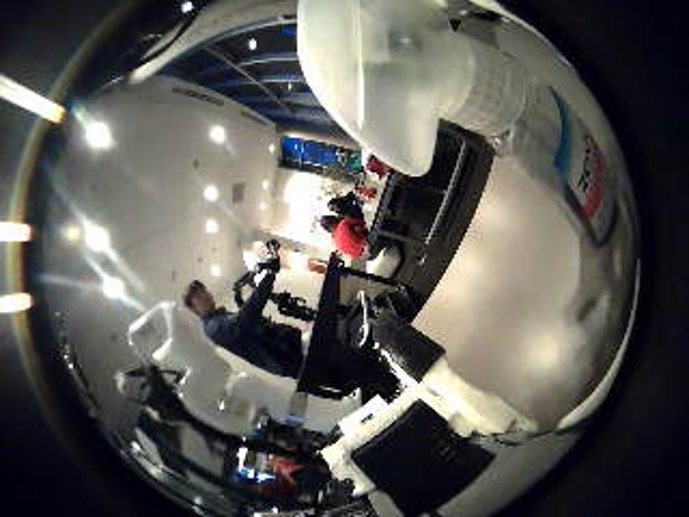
[request] Work out how far the surface at x=272, y=216 is from the surface at x=240, y=123. I need it in meters.
[reply] 3.72 m.
[request] quick q: the surface at x=272, y=216 under 9.9 m from the cam? True or false?
[reply] True.
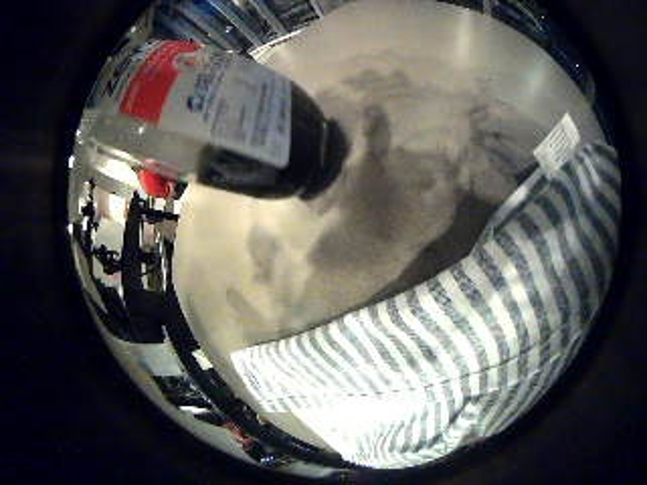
[request] Work out how far the surface at x=403, y=148 is from the surface at x=332, y=120. I need it in meters.
[reply] 0.06 m.
[request] quick q: the surface at x=338, y=304 under 0.15 m from the cam? True or false?
[reply] True.
